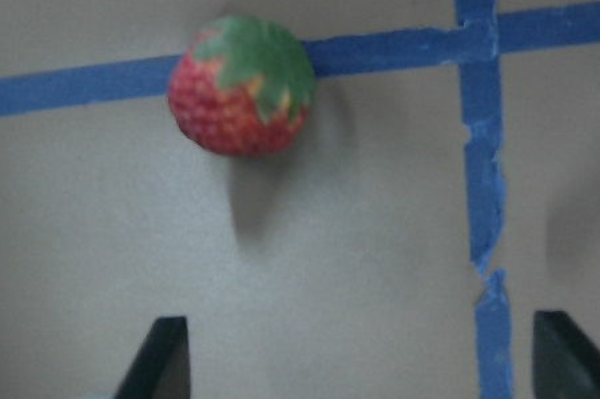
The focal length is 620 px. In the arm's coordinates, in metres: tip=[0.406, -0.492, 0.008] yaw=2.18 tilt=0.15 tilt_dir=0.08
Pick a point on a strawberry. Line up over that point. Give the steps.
Strawberry: pixel (242, 87)
Spot straight below the gripper: (358, 310)
Gap right in the image ≈ -0.025 m
Gap up in the image ≈ 0.067 m
Image right, in the arm's axes = (cos(yaw), sin(yaw)) = (cos(2.18), sin(2.18)) = (-0.572, 0.820)
Image up, in the arm's axes = (-sin(yaw), cos(yaw)) = (-0.820, -0.572)
Move = gap right × image right + gap up × image up = -0.025 × (-0.572, 0.820) + 0.067 × (-0.820, -0.572) = (-0.041, -0.059) m
Goal = tip + move = (0.406, -0.492) + (-0.041, -0.059) = (0.365, -0.551) m
Distance to move = √((-0.041)² + (-0.059)²) = 0.072 m
Lined up before moving (within 0.02 m)? 0.072 ≥ 0.02, so no
